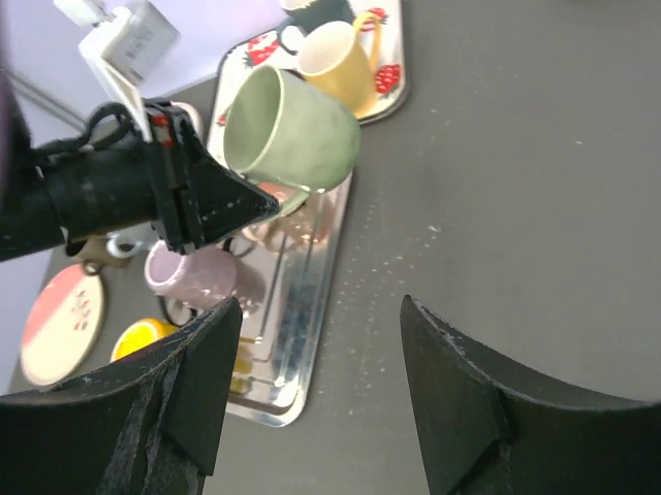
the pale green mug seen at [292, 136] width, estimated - 0.116m
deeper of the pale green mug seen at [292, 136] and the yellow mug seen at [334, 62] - the yellow mug
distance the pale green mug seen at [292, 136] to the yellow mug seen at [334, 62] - 0.249m
